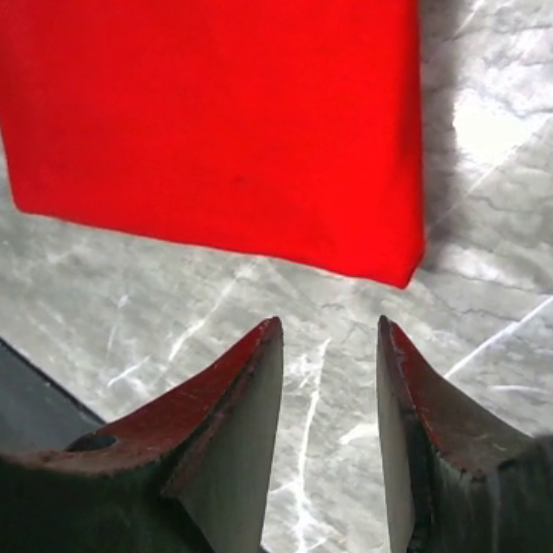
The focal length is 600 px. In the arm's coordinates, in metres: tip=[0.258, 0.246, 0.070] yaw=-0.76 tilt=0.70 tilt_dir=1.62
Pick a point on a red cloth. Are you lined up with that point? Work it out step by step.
Red cloth: at (200, 61)
Going straight down, the gripper lands at: (415, 265)
Error right in the image ≈ -0.084 m
Error up in the image ≈ 0.057 m
Image right, in the arm's axes = (cos(yaw), sin(yaw)) = (cos(-0.76), sin(-0.76)) = (0.725, -0.689)
Image up, in the arm's axes = (-sin(yaw), cos(yaw)) = (0.689, 0.725)
Move = error right × image right + error up × image up = -0.084 × (0.725, -0.689) + 0.057 × (0.689, 0.725) = (-0.022, 0.099) m
Goal = tip + move = (0.258, 0.246) + (-0.022, 0.099) = (0.236, 0.345) m
Distance to move = √((-0.022)² + 0.099²) = 0.101 m
Lined up (within 0.02 m)? 0.101 ≥ 0.02, so no
